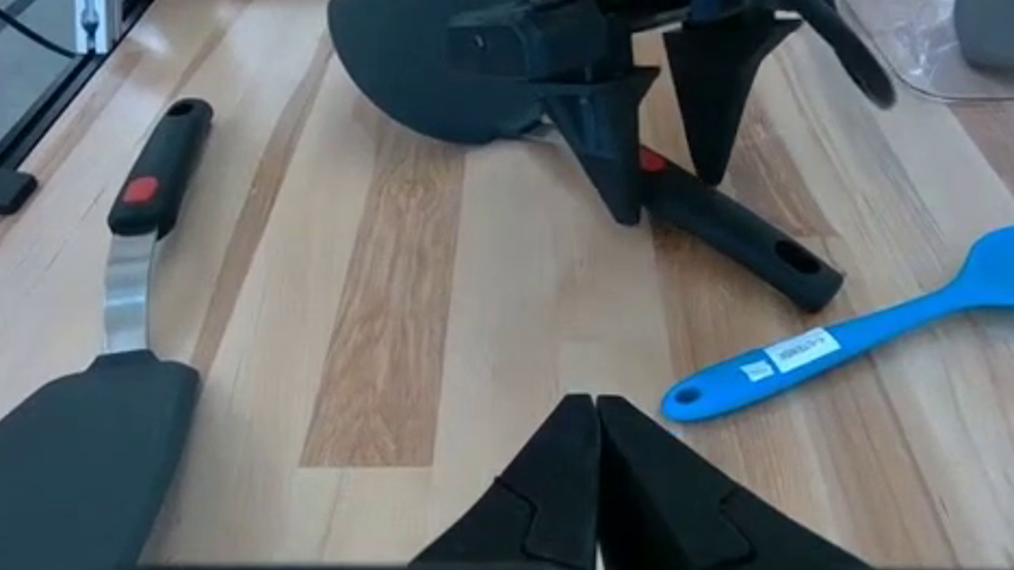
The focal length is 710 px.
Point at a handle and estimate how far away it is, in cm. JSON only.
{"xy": [146, 206], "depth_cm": 29.3}
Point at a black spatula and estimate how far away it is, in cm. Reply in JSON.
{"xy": [31, 521], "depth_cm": 19.5}
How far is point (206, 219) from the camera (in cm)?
32.9
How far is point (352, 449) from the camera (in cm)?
24.4
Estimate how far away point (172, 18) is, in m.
0.473
